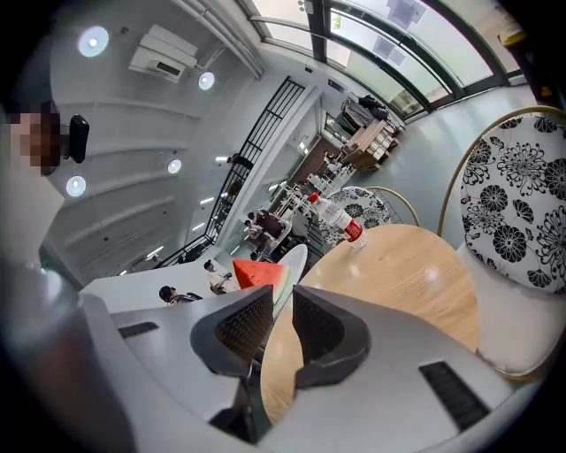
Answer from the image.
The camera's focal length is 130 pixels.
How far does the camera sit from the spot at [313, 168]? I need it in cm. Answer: 579.0 cm.
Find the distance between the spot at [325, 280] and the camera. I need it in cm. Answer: 41.1 cm.
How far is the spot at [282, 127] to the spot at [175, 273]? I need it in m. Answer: 4.897 m.
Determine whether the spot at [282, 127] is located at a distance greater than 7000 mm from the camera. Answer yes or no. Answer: No.
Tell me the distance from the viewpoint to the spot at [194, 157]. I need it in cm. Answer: 400.8 cm.
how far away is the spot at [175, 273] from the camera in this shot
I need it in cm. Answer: 266.5 cm.
